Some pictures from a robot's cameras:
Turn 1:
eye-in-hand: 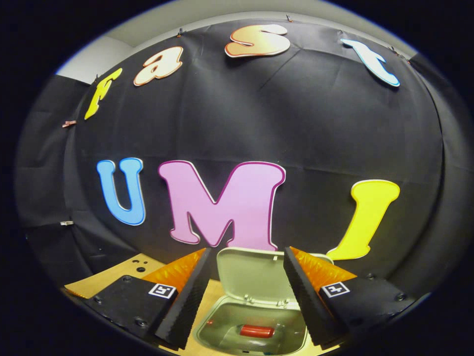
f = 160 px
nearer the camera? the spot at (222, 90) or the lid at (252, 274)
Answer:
the lid at (252, 274)
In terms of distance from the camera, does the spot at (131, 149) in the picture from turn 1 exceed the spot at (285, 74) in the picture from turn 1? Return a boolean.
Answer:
true
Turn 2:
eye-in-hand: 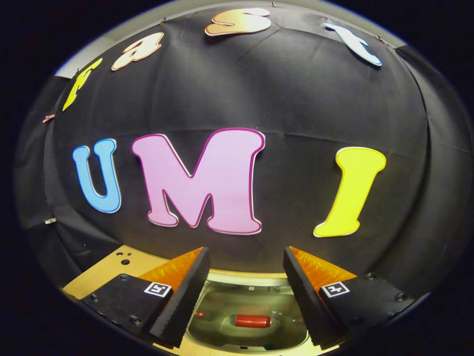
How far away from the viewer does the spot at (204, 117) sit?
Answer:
about 31.6 cm
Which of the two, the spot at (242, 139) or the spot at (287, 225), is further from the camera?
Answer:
the spot at (287, 225)
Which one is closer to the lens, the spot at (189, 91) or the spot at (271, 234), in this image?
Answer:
the spot at (189, 91)
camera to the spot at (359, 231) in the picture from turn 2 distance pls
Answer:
about 35.7 cm
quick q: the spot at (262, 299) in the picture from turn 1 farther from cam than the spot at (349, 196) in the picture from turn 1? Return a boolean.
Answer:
false
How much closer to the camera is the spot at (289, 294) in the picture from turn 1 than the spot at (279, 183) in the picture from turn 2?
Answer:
14.7 cm
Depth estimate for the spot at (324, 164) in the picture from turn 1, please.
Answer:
about 29.9 cm
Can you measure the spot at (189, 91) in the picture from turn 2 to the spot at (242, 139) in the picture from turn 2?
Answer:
about 18.5 cm
